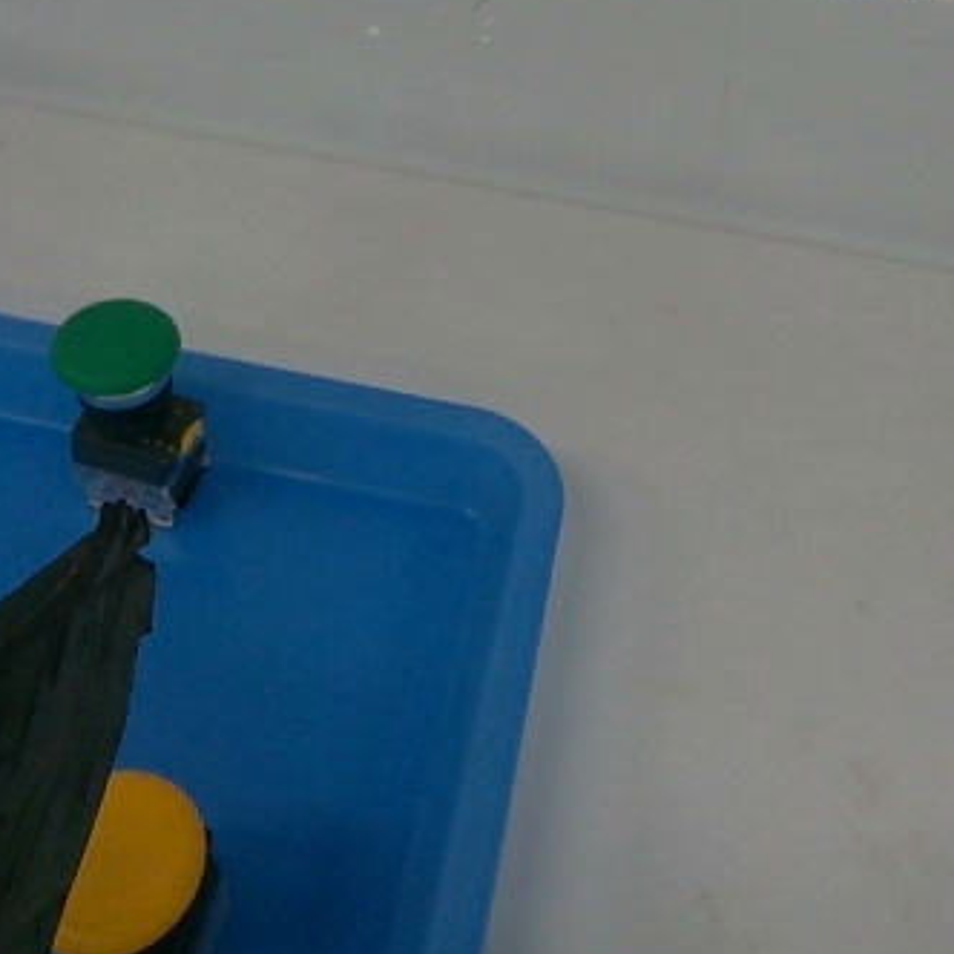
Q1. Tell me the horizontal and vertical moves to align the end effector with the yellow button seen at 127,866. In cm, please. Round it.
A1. 9 centimeters left, 15 centimeters down

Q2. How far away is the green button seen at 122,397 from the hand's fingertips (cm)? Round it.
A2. approx. 26 centimeters

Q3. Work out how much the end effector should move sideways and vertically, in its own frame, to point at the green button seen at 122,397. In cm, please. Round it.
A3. 13 centimeters left, 12 centimeters down

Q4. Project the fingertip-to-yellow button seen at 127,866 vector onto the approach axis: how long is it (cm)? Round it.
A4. approx. 7 centimeters

